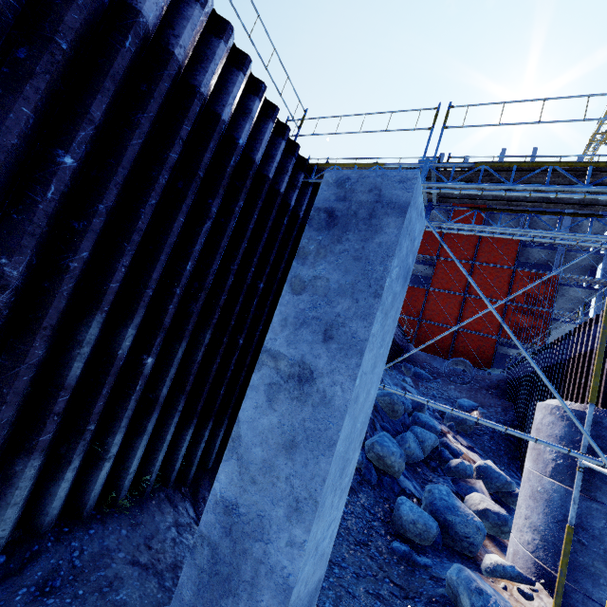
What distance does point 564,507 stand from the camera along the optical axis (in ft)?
18.8

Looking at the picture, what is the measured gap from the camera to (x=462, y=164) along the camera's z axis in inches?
225

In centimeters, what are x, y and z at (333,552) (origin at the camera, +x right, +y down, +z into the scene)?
(54, 447, 545)

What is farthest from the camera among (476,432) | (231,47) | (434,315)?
(434,315)

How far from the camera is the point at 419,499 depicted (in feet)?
27.2

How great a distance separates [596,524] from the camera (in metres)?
5.30

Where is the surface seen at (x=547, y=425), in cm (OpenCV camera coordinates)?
(532, 265, 661)

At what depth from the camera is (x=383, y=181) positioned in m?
1.83

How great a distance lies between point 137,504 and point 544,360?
17.4 m

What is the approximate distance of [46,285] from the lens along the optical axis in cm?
345

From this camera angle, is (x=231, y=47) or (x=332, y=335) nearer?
(x=332, y=335)

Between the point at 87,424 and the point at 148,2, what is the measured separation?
17.6 ft

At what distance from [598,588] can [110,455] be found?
26.7 ft

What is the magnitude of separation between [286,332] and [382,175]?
111 centimetres

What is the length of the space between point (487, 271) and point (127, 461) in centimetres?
3796

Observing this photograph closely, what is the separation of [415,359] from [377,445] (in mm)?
19342

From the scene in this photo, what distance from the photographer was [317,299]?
70.2 inches

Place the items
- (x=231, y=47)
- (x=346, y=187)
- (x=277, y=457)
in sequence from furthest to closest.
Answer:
(x=231, y=47), (x=346, y=187), (x=277, y=457)

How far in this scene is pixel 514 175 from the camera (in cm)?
567

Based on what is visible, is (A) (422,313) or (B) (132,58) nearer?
(B) (132,58)

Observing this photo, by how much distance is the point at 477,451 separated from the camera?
551 inches

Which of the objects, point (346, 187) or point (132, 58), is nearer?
point (346, 187)

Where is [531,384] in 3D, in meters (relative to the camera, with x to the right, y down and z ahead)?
(11.99, 4.26, 15.95)
